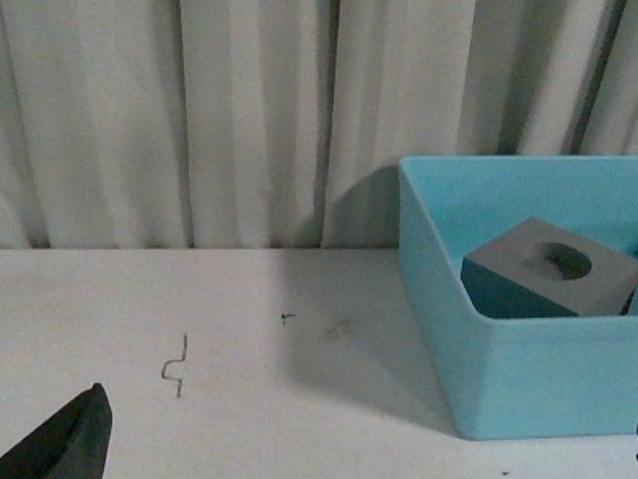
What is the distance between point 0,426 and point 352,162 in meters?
0.34

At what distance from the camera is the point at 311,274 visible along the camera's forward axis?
1.916 ft

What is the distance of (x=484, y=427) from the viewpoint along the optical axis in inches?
16.17

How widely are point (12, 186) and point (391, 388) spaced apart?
14.88 inches

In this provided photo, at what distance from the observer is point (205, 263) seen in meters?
0.60

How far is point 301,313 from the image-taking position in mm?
535

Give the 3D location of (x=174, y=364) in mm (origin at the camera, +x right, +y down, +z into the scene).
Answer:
(-107, 93, 478)

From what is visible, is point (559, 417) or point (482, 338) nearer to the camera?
point (482, 338)

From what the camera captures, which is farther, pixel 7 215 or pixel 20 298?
pixel 7 215

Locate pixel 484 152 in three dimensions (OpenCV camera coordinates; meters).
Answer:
(0.148, -0.078, 0.589)

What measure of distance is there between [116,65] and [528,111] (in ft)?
1.13

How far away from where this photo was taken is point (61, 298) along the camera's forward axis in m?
0.54

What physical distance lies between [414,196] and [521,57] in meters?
0.16

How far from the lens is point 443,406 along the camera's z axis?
0.45 m

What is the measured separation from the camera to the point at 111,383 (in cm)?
45.7

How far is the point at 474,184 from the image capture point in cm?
57.1

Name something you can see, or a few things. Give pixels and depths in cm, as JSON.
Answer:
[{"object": "blue box", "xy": [598, 364], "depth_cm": 38.4}]

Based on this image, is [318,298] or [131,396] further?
[318,298]
